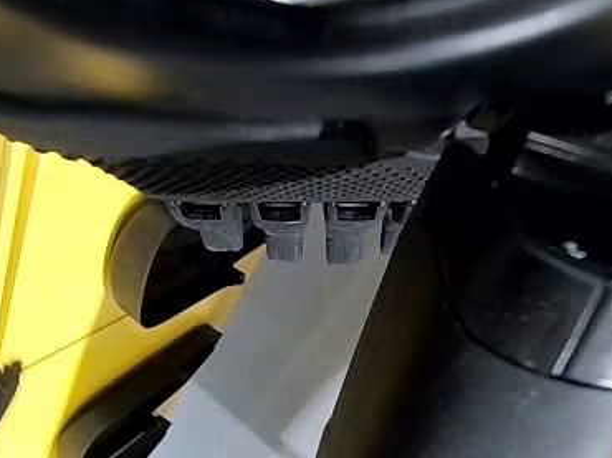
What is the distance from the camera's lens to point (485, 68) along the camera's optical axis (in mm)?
52

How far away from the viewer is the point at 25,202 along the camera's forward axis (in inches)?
12.68

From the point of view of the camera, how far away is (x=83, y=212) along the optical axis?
14.60 inches

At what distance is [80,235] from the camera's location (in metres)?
0.383

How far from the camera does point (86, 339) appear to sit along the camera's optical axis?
1.638 feet

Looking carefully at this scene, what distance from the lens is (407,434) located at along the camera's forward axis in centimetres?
6.5

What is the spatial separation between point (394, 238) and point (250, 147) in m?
0.067

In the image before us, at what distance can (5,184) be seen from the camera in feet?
1.007

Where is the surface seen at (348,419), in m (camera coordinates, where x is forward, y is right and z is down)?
(0.077, 0.007, 0.031)

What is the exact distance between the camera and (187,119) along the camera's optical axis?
63mm

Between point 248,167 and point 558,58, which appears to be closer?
point 558,58

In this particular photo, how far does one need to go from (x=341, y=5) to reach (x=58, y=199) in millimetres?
332

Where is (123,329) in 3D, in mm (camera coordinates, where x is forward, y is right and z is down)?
(554, -201, 113)

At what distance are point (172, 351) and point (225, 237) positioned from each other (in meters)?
0.611

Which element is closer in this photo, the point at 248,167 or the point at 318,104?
the point at 318,104

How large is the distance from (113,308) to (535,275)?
1.641 ft

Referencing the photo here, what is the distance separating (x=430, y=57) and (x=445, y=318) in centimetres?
2.9

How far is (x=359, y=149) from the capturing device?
0.067 metres

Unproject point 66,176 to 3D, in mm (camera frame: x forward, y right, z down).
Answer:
(333, -151, -32)

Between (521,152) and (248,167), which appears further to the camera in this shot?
(248,167)

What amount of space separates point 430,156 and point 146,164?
47 mm
